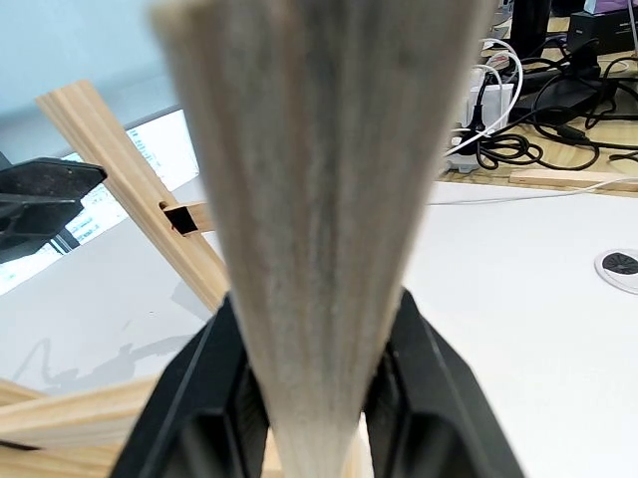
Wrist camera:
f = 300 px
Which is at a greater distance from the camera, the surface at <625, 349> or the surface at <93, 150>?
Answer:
The surface at <625, 349>.
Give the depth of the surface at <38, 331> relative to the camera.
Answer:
15.8 inches.
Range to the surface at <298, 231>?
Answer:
1.9 inches.
